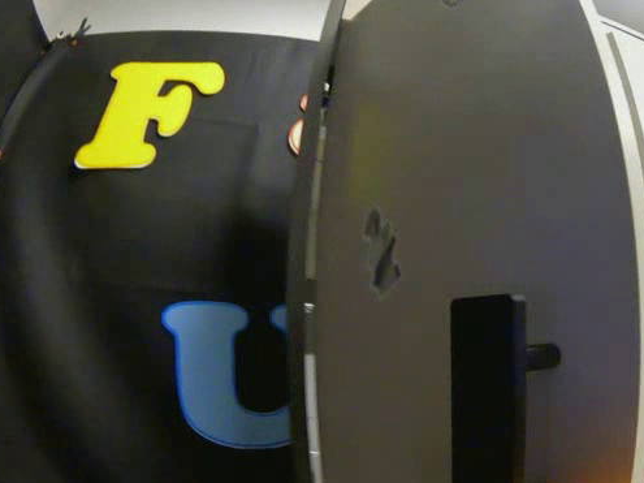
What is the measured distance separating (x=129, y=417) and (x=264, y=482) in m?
0.286

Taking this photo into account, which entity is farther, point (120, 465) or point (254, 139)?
point (254, 139)

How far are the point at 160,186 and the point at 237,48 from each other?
423 mm

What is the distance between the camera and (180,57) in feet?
2.831

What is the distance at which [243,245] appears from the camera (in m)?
0.777

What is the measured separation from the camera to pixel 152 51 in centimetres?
85.7

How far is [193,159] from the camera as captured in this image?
80.4 cm

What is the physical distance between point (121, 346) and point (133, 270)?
0.513 feet

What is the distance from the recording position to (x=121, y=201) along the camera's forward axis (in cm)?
75.4

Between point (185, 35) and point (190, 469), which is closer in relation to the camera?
point (190, 469)

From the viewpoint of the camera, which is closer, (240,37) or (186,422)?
(186,422)

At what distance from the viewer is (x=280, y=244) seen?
790 mm

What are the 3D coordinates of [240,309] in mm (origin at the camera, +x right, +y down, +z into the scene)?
(-153, 134, 744)

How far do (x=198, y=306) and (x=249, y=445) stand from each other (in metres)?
0.299

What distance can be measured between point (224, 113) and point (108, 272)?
0.423 m

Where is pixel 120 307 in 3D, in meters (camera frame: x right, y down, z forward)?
(-0.381, 0.120, 0.702)

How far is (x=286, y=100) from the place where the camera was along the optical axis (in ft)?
2.870

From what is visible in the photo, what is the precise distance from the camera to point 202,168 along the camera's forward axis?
802mm

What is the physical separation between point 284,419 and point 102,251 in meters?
0.493

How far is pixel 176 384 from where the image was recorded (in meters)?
0.684

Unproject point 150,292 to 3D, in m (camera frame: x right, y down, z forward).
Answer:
(-0.322, 0.092, 0.721)
